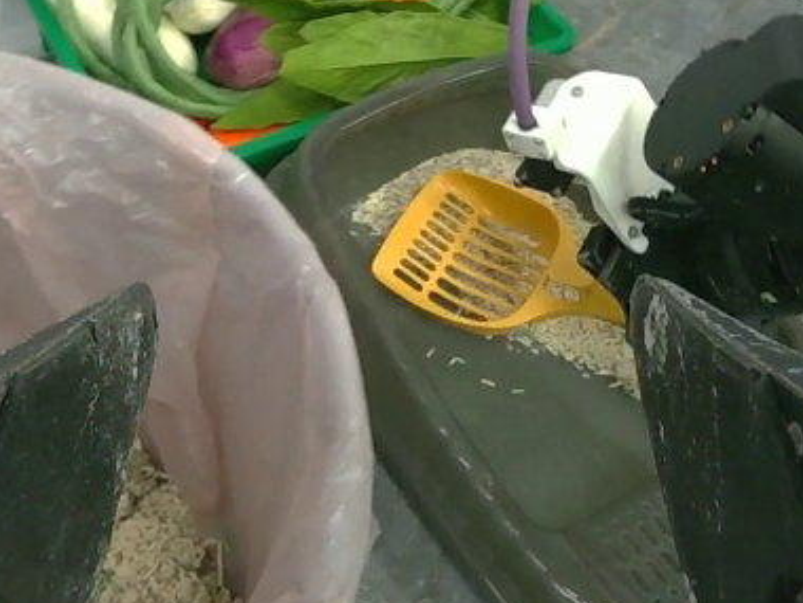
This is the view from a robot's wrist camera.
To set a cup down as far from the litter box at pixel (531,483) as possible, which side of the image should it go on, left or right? left
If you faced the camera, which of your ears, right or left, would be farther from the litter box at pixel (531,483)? right
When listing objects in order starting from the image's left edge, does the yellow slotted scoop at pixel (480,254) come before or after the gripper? after
